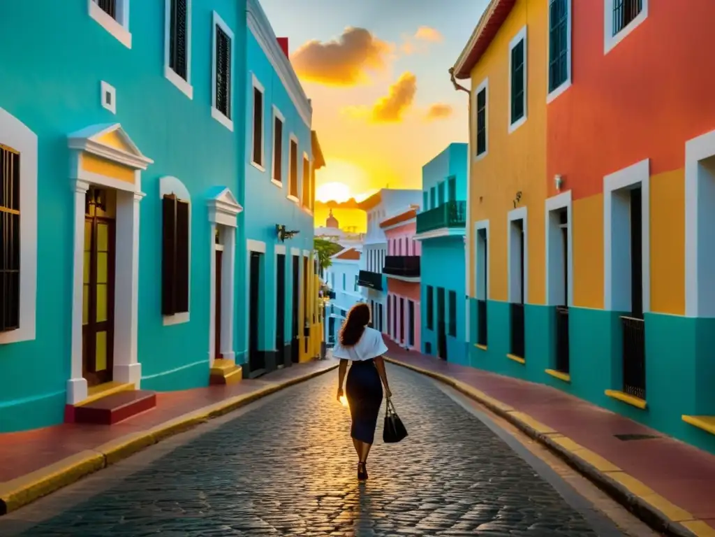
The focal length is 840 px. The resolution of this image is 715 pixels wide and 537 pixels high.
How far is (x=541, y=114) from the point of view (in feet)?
46.5

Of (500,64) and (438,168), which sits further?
(438,168)

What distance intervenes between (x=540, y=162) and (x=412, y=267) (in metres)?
22.8

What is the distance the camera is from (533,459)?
26.5ft

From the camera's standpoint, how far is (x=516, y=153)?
1608 centimetres

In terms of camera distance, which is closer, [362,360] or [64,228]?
[362,360]

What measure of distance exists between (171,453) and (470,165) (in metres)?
14.3

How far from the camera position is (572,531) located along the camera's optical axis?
555cm

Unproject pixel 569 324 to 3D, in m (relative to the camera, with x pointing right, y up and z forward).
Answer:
(3.17, -0.84, 12.60)

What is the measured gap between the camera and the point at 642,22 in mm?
9438

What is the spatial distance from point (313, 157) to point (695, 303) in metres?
22.6

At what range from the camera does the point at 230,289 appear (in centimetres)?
1572

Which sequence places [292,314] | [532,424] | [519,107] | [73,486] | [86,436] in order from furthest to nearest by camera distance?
[292,314] → [519,107] → [532,424] → [86,436] → [73,486]

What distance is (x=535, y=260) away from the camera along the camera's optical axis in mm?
14570

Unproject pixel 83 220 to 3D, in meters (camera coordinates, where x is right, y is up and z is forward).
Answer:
(-3.01, 0.53, 9.26)

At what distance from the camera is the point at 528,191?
15.1 meters

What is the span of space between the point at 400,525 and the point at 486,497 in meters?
1.12

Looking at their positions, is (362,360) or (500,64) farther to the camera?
(500,64)

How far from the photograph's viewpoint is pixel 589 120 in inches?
458

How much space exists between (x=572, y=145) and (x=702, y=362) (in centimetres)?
522

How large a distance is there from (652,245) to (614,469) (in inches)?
122

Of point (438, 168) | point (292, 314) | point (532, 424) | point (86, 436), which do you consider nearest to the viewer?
point (86, 436)

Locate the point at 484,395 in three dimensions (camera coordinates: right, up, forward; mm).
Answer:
(1948, -1938, 12867)
